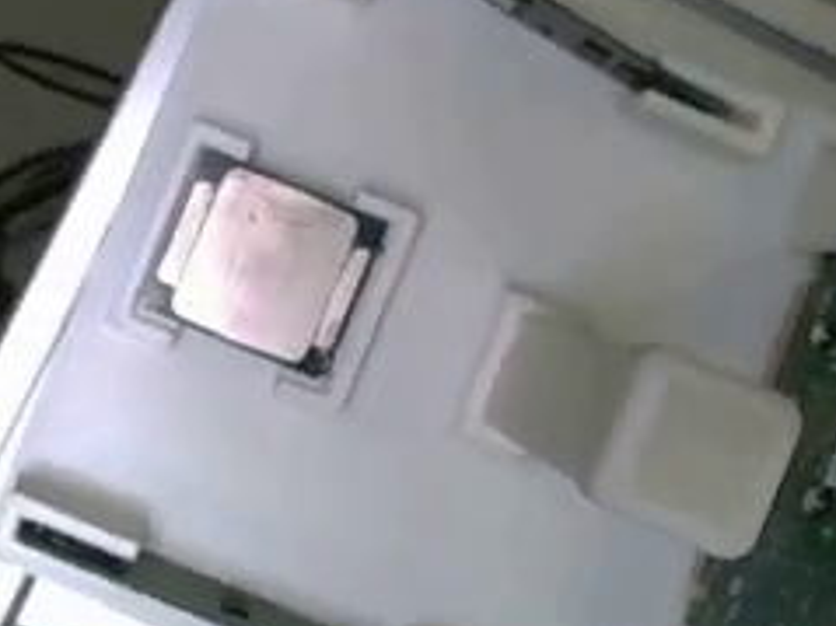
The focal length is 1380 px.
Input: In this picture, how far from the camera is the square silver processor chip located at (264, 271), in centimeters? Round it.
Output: 36
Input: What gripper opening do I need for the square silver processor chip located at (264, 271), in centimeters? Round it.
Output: 5
